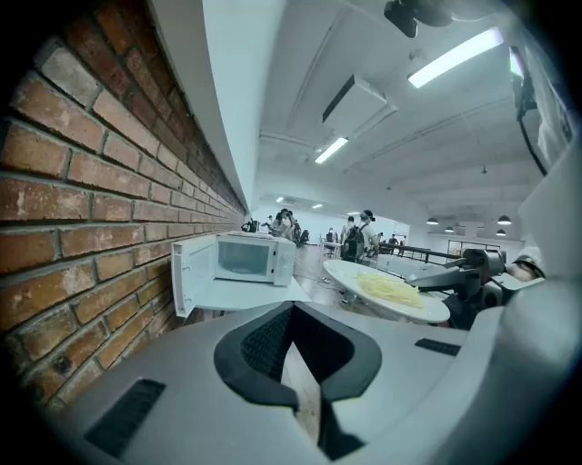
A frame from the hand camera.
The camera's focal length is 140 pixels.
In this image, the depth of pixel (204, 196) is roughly 0.71 m.
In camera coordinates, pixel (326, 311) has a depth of 0.09 m.
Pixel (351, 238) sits 2.10 m from the camera.
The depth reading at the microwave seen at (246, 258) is 0.93 m.
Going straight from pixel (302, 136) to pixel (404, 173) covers 3.22 m.
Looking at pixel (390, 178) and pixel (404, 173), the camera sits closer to pixel (404, 173).
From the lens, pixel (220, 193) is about 1.05 m away.
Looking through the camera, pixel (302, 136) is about 2.57 m away.
